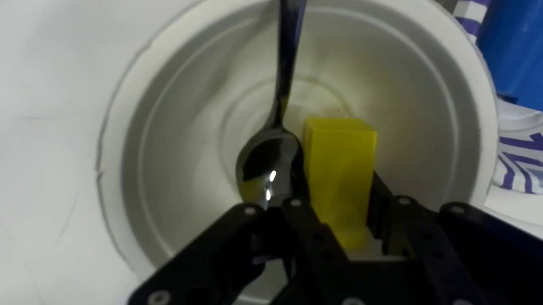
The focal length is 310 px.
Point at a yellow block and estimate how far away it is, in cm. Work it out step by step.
Position in the image: (340, 139)
Edge pixels: (307, 179), (370, 185)
Span in pixels = √((370 − 307)² + (185 − 179)²) = 63 px
Real span ≈ 2.9 cm
Distance from the camera = focal length × real span ÷ span in pixels = 310 × 2.9 ÷ 63 = 14.3 cm
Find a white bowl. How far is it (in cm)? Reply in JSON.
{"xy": [391, 69], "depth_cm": 14.0}
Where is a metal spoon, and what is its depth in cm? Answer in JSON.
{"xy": [270, 176], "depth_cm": 15.6}
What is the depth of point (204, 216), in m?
0.167
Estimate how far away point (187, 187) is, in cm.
15.9
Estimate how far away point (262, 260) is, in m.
0.120
